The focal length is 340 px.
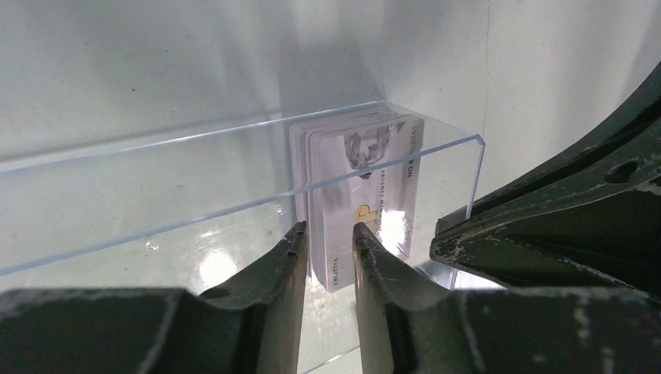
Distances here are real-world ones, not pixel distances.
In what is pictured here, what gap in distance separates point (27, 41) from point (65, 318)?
0.370ft

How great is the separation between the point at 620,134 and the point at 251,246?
0.163m

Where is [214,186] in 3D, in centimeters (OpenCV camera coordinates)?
(-5.3, 0.0, 15.1)

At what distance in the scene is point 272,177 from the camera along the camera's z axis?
0.533ft

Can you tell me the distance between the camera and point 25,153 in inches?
4.46

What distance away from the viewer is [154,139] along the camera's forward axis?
131mm

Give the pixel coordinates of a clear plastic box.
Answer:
[195, 135]

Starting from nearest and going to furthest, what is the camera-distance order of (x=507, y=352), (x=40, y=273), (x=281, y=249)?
1. (x=507, y=352)
2. (x=281, y=249)
3. (x=40, y=273)

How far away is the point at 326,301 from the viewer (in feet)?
0.736

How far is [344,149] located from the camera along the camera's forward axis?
0.139m

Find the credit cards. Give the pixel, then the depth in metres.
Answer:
(365,178), 0.150 metres

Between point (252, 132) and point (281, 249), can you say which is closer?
point (281, 249)

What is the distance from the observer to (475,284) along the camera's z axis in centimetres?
27.1

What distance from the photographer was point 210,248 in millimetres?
163

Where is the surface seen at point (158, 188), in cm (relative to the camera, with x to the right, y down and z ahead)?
(-7.3, 0.1, 14.0)

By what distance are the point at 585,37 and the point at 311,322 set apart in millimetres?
273

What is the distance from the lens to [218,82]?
0.132 m

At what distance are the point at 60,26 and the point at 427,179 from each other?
0.192 m

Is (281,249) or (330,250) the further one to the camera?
(330,250)
